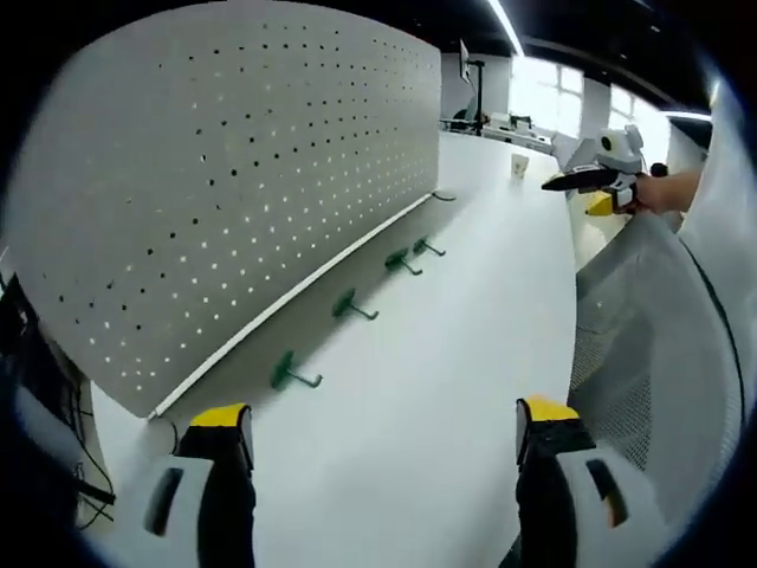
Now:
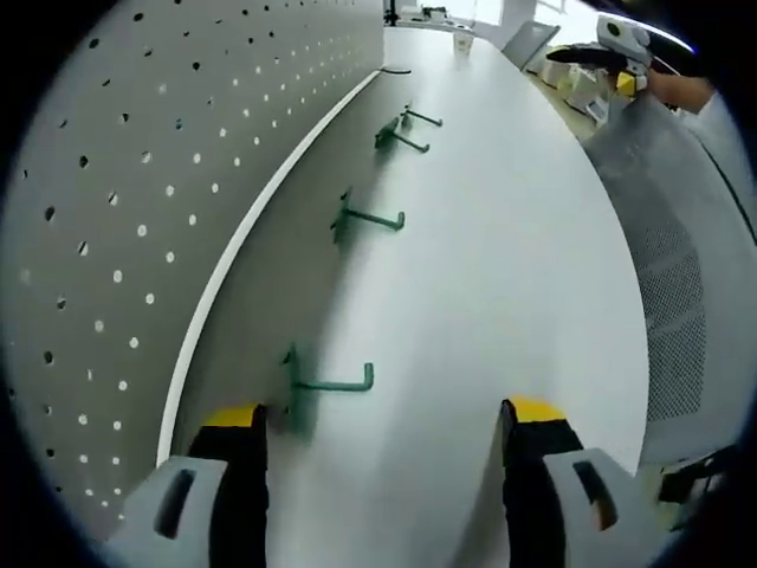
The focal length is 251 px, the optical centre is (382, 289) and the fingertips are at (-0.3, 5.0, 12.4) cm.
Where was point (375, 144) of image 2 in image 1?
[385, 265]
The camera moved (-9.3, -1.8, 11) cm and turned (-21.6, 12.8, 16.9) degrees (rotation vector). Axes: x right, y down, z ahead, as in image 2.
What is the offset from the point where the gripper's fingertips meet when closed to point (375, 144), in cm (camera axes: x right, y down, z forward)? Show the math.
Same point in image 1: (385, 265)
Lens distortion: noticeable, but triangulation still works here
Without the rotation = (385, 265) rotated by (21.6, -12.8, -16.9) degrees = (301, 169)
Disparity in x = 301 − 375 = -74 px
Pixels from centre = 301 − 382 = -81 px
Depth = (focal length × move right − pixels from centre × move ahead) / disparity = (251 × (-9.3) − (-81) × 11) / (-74) = (-2334.3 − (-891)) / (-74) = -1443.3 / (-74) = 19.5 cm
Right of the camera ≈ -0.6 cm
Down from the camera ≈ -12.8 cm
Offset = (right, down, depth) − fingertips = (-0.6, -12.8, 19.5) − (-0.3, 5.0, 12.4) = (-0.3, -17.8, 7.1) cm
Between the fingers? no
